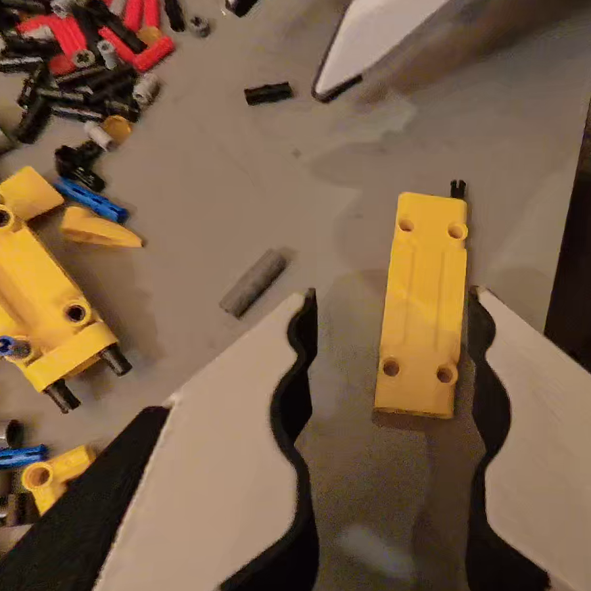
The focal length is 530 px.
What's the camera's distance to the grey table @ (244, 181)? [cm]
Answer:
The depth is 19.0 cm.
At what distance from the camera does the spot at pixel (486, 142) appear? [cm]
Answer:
I'd estimate 18.9 cm.
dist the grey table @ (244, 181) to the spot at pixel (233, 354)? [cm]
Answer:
Somewhere around 9.4 cm.
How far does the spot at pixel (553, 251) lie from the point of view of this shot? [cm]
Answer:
Depth: 16.9 cm.
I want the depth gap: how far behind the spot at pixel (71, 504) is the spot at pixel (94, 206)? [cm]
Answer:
by 10.4 cm
